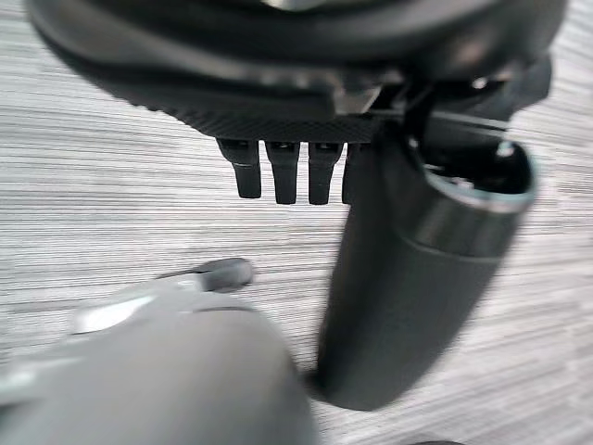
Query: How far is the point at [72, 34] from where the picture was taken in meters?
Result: The depth is 0.043 meters.
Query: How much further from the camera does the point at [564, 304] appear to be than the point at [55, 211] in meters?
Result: The point at [564, 304] is 0.427 meters farther back.
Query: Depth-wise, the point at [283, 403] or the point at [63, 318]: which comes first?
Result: I'd say the point at [283, 403].
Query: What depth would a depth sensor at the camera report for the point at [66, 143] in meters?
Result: I'd estimate 0.532 meters.
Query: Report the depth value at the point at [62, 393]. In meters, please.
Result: 0.108 meters from the camera.
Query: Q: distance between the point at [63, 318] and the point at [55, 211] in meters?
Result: 0.196 meters
